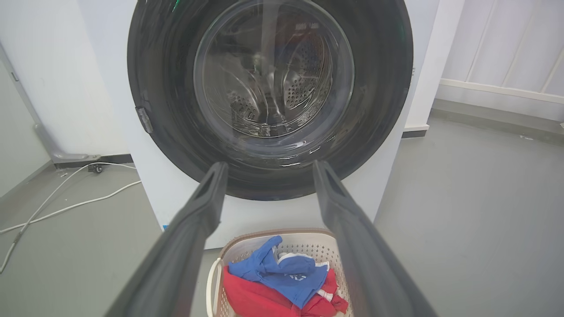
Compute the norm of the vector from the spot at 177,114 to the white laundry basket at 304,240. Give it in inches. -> 16.1
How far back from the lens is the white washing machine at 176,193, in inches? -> 19.9
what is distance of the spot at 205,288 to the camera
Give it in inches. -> 21.7
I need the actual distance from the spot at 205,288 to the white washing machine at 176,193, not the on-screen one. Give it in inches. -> 10.4
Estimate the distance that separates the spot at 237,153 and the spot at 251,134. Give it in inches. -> 2.3
